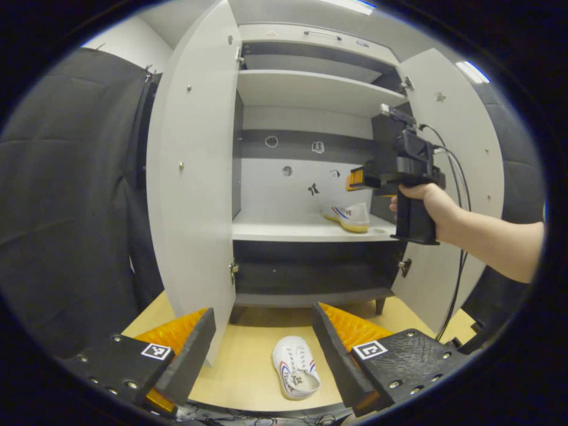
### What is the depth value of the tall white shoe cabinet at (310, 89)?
45.4 cm

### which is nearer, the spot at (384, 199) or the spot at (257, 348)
The spot at (257, 348)

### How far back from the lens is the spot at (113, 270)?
64.8 cm

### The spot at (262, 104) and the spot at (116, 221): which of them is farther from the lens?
The spot at (116, 221)

